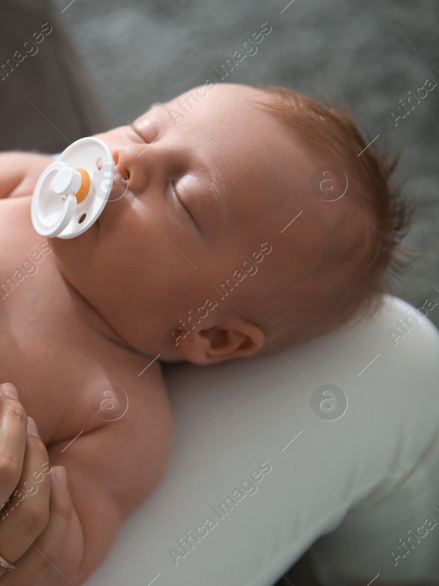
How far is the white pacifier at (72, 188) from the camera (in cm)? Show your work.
Edges: (94, 136), (53, 237)
Real span ≈ 4.2 cm
Span in the image = √((94 - 53)² + (237 - 136)²) = 109 px
Focal length ≈ 2120 px
Depth = focal length · real span / span in the image = 2120 · 4.2 / 109 = 81.7 cm
